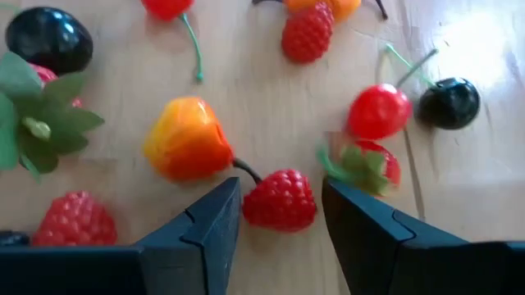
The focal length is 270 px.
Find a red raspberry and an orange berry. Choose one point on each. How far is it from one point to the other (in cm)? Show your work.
Red raspberry: at (280, 201), depth ≈ 10.0 cm
Orange berry: at (188, 138), depth ≈ 8.9 cm
Difference in the image plane ≈ 3.9 cm
Depth difference = 10.0 - 8.9 = 1.1 cm
Total distance = sqrt(difference in the image plane^2 + depth difference^2) = sqrt(3.9^2 + 1.1^2) = 4.1 cm
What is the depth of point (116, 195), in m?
0.100
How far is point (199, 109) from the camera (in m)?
0.089
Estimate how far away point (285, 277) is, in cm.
10.5
